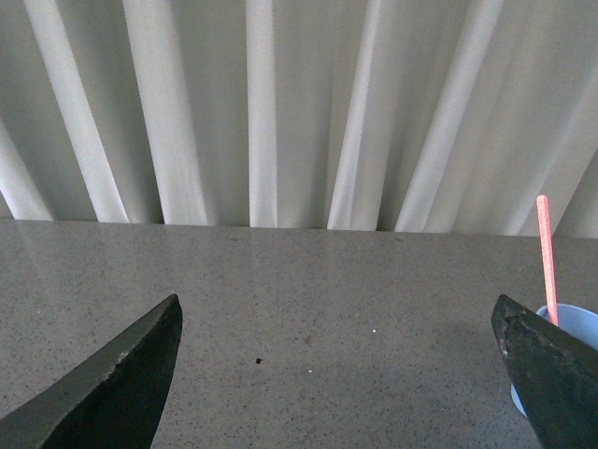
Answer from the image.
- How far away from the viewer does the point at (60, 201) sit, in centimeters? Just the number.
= 67.3
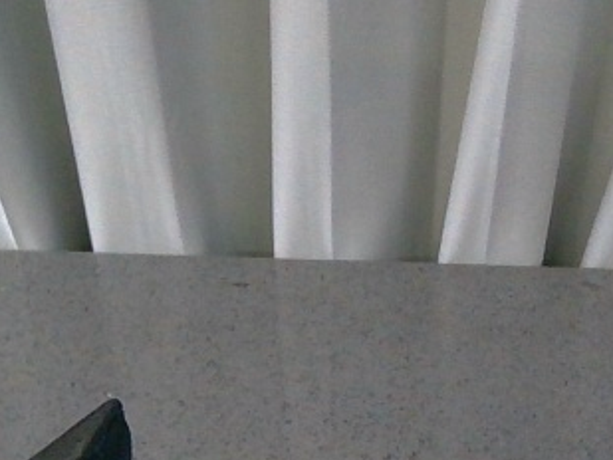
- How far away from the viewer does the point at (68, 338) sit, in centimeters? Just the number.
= 57.4
